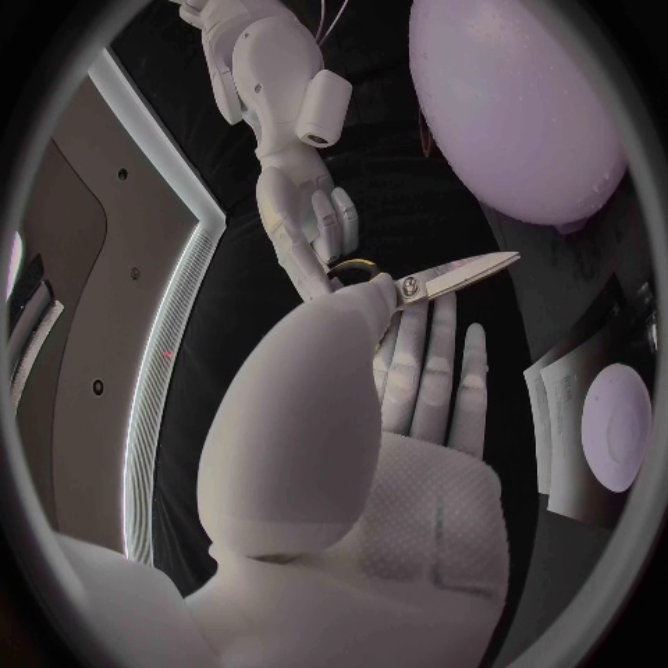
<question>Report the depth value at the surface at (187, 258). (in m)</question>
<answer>1.092 m</answer>
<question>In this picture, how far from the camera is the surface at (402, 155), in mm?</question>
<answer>848 mm</answer>
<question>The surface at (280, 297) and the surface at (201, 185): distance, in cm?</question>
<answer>116.7 cm</answer>
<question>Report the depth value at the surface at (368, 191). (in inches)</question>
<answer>32.8 in</answer>
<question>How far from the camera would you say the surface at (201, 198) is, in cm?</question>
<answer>111.7 cm</answer>
